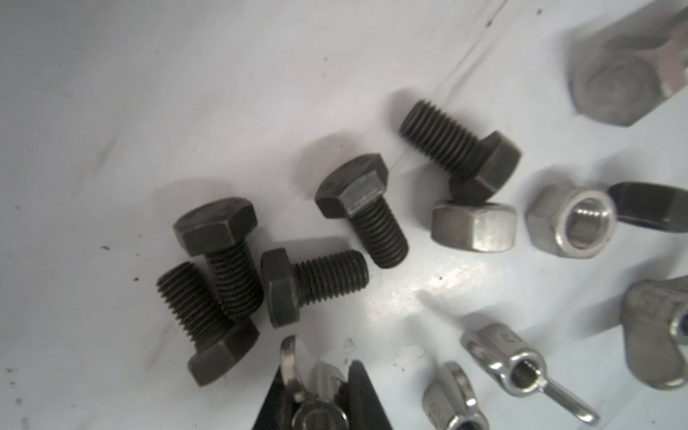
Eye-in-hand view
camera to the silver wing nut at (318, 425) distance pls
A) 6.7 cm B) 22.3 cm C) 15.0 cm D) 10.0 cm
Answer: A
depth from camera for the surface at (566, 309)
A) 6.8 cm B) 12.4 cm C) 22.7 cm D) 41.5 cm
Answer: B
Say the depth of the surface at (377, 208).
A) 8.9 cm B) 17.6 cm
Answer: A
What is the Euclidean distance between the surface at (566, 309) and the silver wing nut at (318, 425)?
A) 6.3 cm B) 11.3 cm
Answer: B
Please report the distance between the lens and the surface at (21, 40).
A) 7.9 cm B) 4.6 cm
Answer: A
